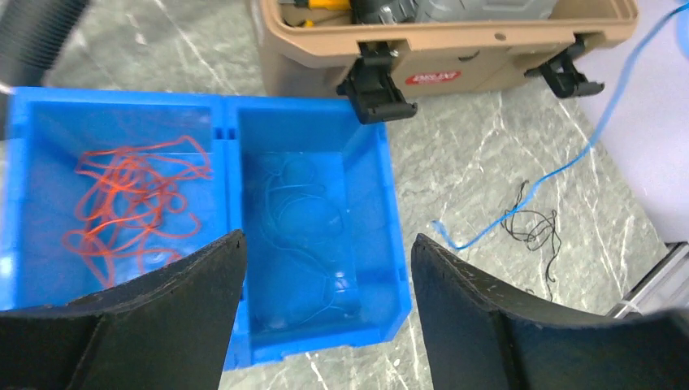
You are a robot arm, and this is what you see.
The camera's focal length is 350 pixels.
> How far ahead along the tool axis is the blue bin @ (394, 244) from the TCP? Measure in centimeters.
9.0
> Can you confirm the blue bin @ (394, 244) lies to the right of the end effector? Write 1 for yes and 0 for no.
1
